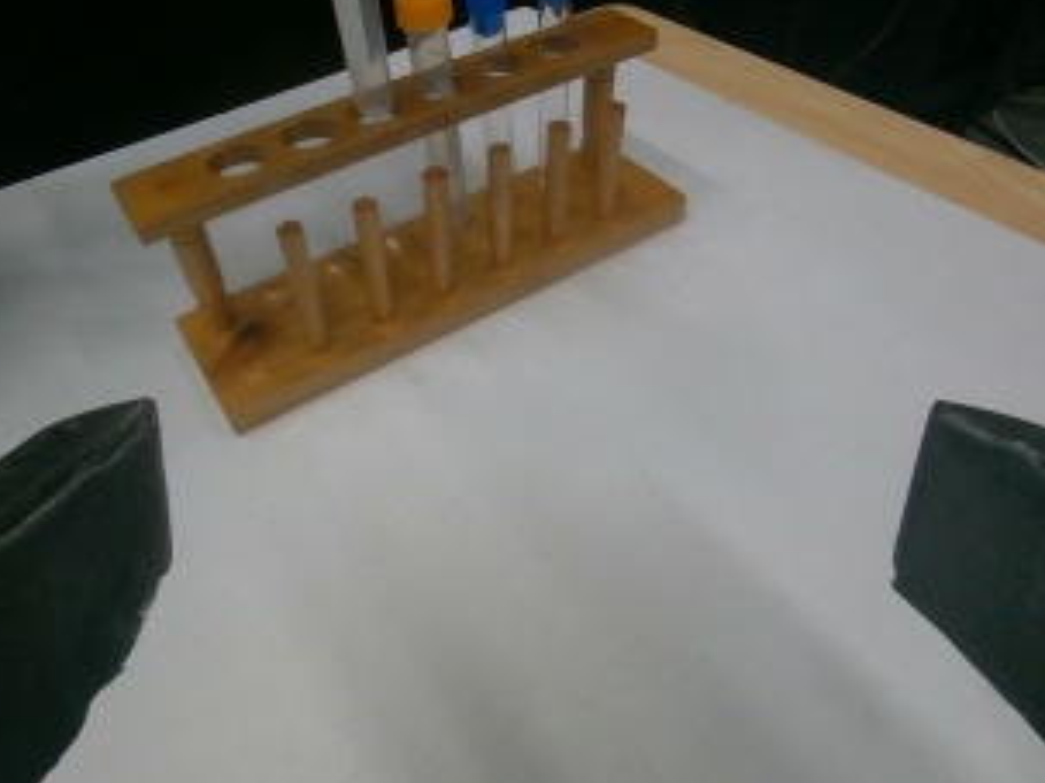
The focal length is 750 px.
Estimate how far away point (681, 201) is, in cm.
36.5
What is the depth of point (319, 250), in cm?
38.0
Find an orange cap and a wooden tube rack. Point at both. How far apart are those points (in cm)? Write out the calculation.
Orange cap: at (412, 8), depth ≈ 27.3 cm
Wooden tube rack: at (301, 332), depth ≈ 31.7 cm
Gap across the image ≈ 12.5 cm
Depth gap = 31.7 - 27.3 = 4.4 cm
Straight-line distance = sqrt(gap across the image^2 + depth gap^2) = sqrt(12.5^2 + 4.4^2) = 13.3 cm
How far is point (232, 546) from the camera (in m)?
0.265
